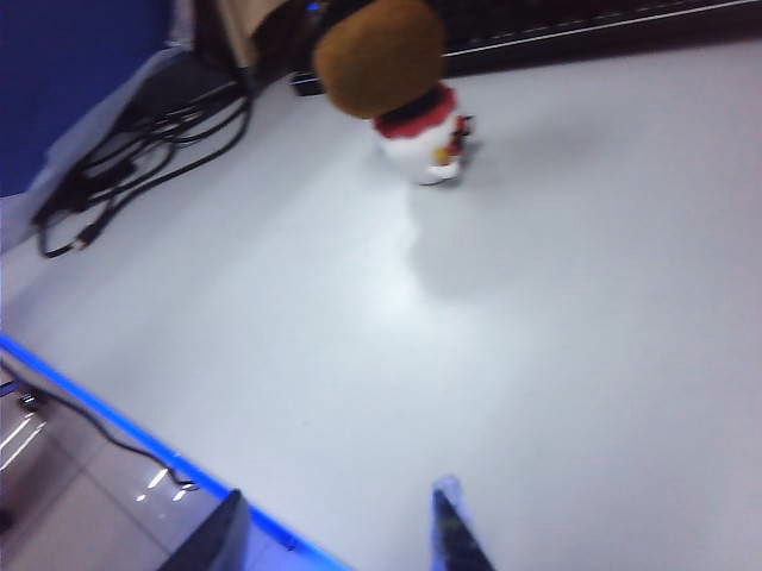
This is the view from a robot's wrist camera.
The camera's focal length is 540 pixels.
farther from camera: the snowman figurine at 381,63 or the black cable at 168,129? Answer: black cable
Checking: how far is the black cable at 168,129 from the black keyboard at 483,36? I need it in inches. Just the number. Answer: 13.1
